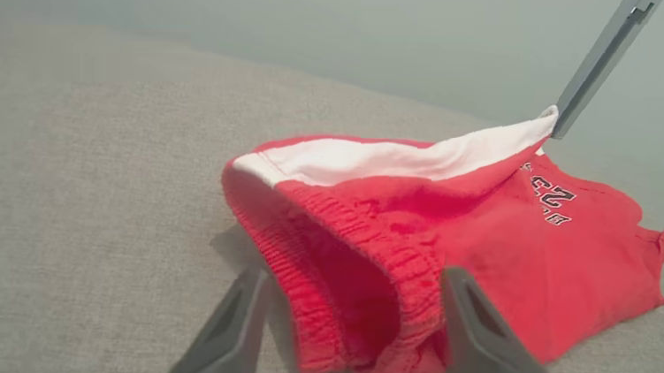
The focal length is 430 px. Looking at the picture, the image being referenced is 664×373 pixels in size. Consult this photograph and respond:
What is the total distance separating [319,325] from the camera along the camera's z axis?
0.157 meters

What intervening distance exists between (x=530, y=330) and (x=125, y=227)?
0.610 ft

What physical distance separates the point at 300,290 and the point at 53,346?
0.292ft

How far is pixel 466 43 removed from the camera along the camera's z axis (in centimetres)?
73.1

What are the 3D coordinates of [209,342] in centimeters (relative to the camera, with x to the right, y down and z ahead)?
(-2.3, 2.9, 7.8)

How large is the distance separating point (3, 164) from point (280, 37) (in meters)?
0.546

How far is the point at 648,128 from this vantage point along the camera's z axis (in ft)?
2.793

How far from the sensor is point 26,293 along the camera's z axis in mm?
164

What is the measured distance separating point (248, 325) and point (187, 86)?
0.274m

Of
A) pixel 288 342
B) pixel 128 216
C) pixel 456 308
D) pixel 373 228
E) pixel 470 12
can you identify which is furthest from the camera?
pixel 470 12

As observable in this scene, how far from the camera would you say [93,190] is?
215 millimetres

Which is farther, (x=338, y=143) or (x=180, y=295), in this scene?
(x=338, y=143)

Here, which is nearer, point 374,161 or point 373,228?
point 373,228

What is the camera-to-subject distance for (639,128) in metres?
0.850

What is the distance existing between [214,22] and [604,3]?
60.9 centimetres

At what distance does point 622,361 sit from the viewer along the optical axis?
216 millimetres

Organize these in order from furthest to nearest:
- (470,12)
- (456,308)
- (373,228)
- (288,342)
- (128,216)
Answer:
(470,12), (128,216), (288,342), (373,228), (456,308)

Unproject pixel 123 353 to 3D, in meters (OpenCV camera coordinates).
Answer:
(-0.076, 0.061, 0.156)

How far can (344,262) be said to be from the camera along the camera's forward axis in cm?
17.3

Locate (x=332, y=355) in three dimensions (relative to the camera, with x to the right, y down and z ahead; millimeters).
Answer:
(0, 63, 155)

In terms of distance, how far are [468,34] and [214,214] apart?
24.62 inches

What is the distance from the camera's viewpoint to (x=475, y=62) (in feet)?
2.460

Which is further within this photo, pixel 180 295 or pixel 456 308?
pixel 180 295
